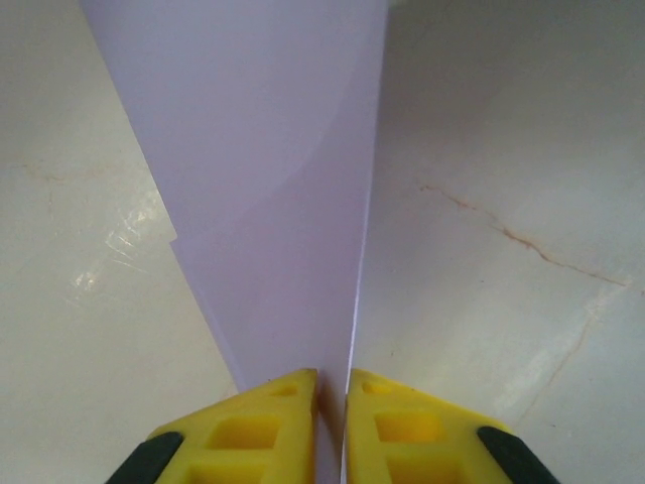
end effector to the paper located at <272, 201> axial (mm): 38
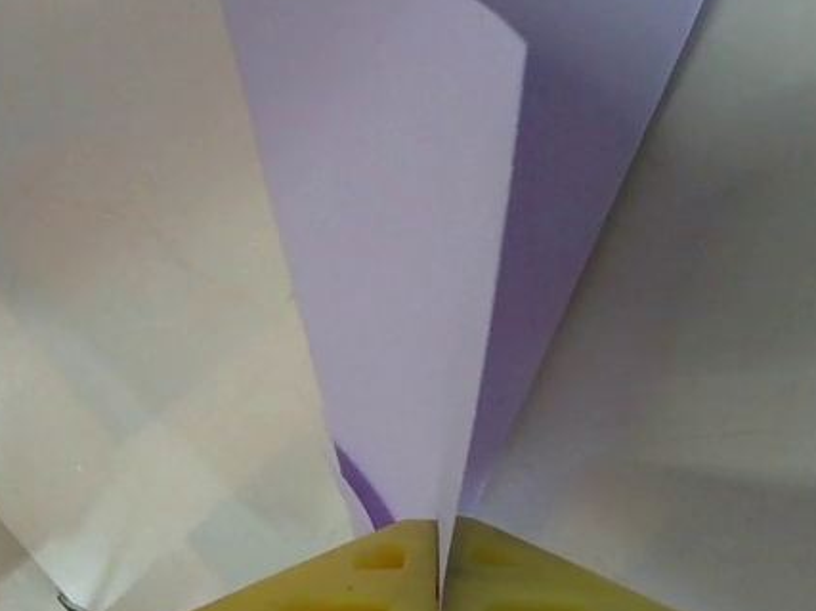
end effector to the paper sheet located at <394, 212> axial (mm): 45
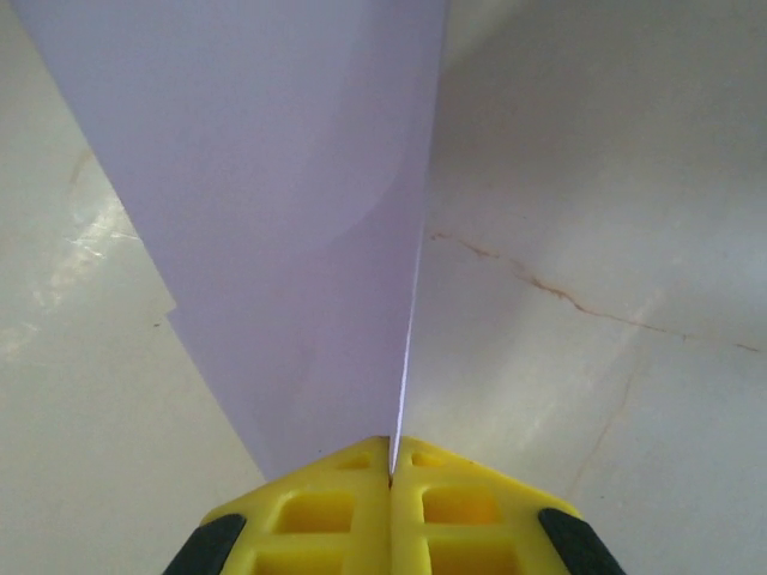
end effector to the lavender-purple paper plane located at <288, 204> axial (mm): 34
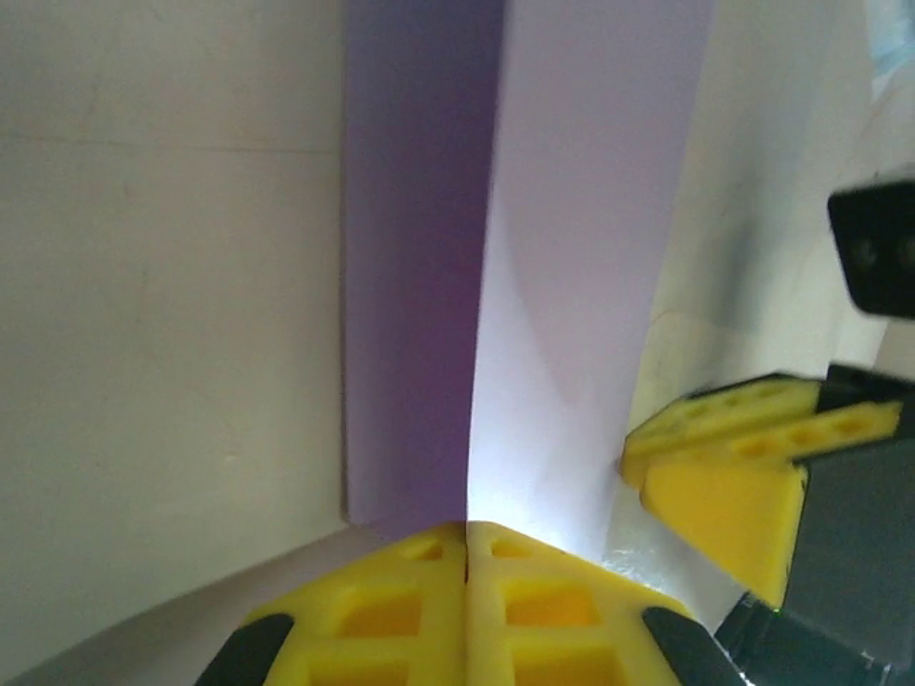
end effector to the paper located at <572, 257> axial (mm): 33
